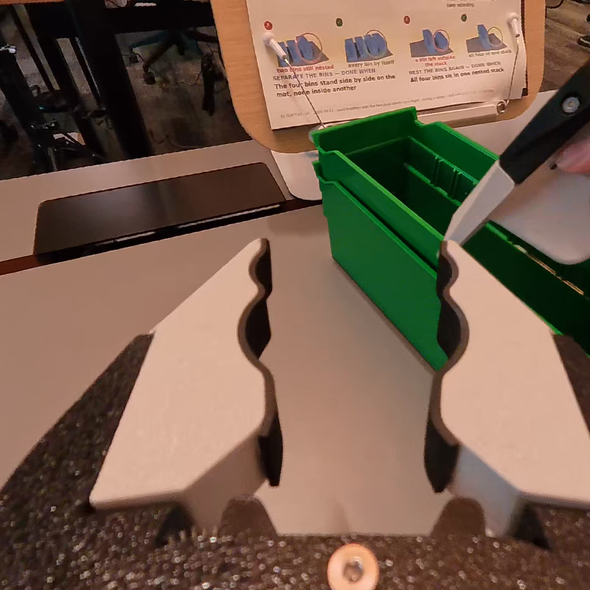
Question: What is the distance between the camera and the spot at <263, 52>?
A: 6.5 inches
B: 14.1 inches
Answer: B

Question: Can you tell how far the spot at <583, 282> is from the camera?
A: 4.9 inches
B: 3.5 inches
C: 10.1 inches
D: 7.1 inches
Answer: C

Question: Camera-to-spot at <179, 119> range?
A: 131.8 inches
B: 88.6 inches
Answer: B

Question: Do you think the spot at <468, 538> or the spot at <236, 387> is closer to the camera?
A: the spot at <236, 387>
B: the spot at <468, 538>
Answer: B

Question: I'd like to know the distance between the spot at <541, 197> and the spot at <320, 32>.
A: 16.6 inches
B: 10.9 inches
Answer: B

